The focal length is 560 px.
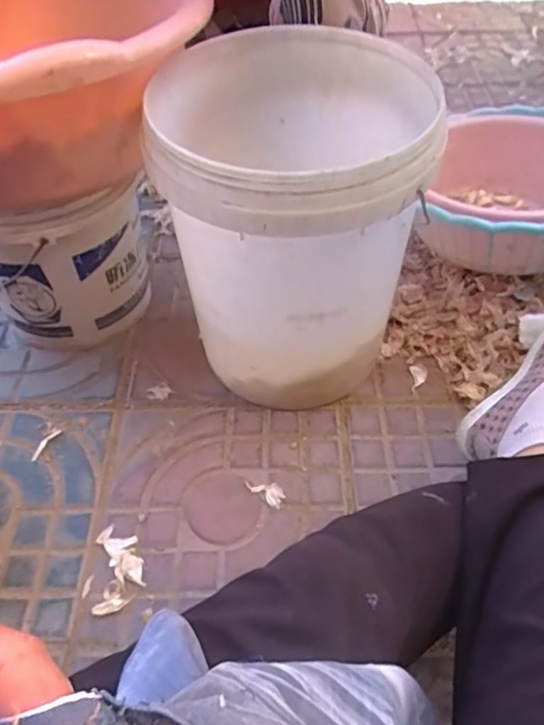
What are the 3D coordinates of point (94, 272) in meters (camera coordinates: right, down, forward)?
(-0.243, -0.124, 0.767)

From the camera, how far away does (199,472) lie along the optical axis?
711 mm

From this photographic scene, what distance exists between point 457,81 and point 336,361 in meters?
1.15

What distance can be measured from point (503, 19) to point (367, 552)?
6.606ft

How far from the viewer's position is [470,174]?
0.98 meters

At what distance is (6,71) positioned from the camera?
457mm

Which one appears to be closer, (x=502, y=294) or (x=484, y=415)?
(x=484, y=415)

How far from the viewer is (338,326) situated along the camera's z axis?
63.6cm

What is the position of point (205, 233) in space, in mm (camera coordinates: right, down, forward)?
(-67, -129, 557)

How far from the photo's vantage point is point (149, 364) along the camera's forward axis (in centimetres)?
83.8

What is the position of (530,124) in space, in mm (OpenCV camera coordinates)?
(420, -387, 911)

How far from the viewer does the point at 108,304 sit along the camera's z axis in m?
0.82

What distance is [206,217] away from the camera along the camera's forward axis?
52.9 cm

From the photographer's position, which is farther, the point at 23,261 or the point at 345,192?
the point at 23,261

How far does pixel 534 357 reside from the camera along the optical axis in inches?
24.24

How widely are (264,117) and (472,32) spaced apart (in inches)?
54.84

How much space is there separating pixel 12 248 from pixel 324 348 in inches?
15.88

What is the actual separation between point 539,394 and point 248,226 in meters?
0.34

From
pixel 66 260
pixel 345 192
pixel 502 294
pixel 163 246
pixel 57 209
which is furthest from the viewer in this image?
pixel 163 246

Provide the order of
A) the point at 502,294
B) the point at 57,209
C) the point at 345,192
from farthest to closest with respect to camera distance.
the point at 502,294 → the point at 57,209 → the point at 345,192

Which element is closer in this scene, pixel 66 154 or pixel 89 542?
pixel 66 154

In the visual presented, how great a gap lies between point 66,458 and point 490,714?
1.912 feet

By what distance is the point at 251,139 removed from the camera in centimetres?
77.6
